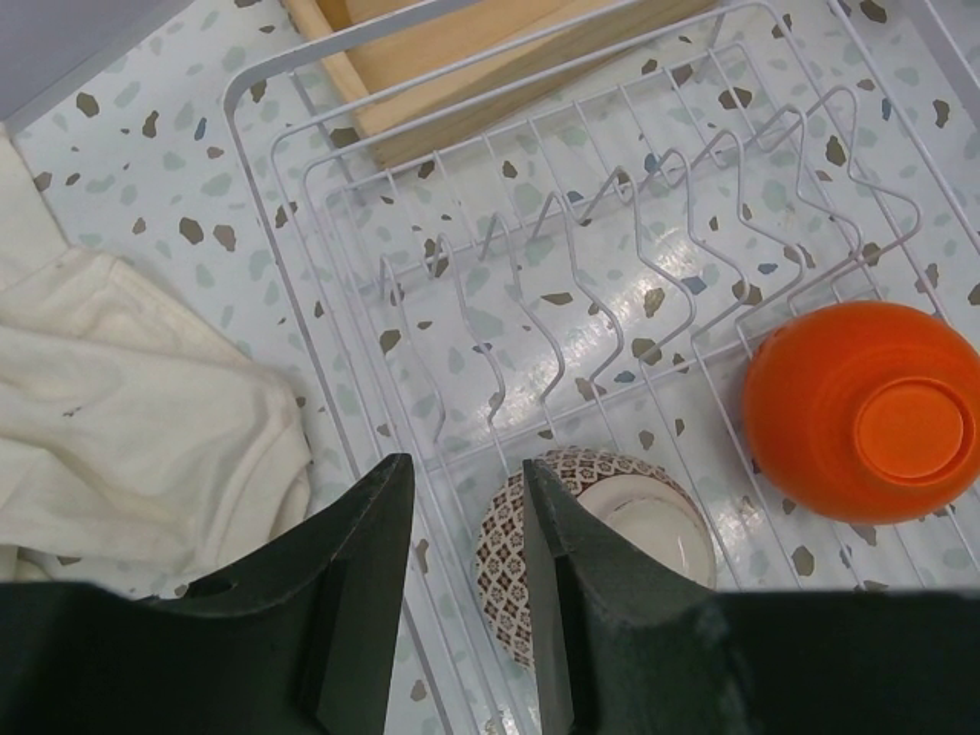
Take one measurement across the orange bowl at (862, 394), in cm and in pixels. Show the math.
Real size ≈ 10.4 cm
Edges: (861, 302), (861, 522)
Apparent size = 522 - 302 = 220 px
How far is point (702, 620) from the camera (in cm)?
3.5
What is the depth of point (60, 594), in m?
0.033
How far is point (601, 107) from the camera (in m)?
0.380
